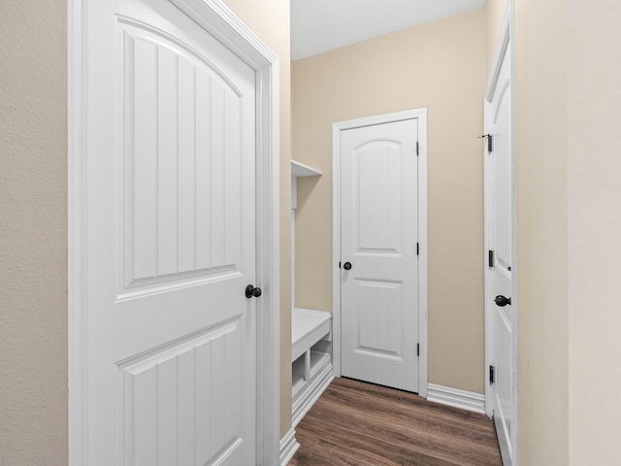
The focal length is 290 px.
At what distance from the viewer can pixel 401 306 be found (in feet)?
7.18

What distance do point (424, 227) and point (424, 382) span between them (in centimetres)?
111

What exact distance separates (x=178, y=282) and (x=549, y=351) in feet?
3.60

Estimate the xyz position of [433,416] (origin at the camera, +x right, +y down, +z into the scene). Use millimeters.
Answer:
(792, 1180, 1875)

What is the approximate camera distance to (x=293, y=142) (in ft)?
8.45

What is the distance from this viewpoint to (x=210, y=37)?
114 cm

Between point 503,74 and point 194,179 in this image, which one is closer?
point 194,179

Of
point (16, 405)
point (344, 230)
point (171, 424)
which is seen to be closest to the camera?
point (16, 405)

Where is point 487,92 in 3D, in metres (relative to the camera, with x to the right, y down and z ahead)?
(1.09, -0.87, 1.79)

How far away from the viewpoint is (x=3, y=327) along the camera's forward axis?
0.56 m

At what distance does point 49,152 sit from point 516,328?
4.91 ft

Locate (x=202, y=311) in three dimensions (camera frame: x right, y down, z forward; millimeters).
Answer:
(-409, 295, 1100)

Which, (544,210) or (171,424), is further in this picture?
(171,424)

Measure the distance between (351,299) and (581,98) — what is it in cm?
197

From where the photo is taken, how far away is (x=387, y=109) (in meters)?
2.23

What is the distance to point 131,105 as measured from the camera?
2.83ft

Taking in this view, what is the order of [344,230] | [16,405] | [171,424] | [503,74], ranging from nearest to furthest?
[16,405] → [171,424] → [503,74] → [344,230]

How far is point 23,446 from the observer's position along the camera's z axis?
1.92ft

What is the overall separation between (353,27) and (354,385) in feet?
8.88

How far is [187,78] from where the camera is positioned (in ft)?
3.41

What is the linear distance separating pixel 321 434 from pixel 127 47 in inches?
79.2

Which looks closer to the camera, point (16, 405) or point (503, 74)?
point (16, 405)

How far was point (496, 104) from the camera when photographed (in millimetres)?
1641
